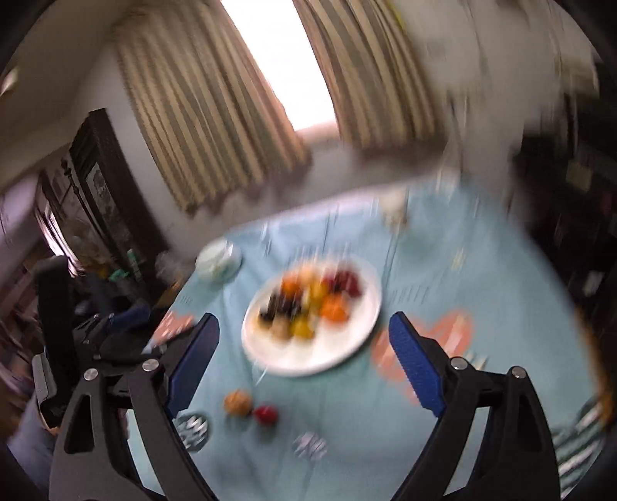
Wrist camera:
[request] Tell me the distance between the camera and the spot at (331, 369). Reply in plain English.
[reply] Somewhere near 12.4 inches.
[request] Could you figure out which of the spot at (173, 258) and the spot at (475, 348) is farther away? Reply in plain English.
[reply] That's the spot at (173, 258).
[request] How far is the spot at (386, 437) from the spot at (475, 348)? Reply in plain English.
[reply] I'd say 6.5 inches.
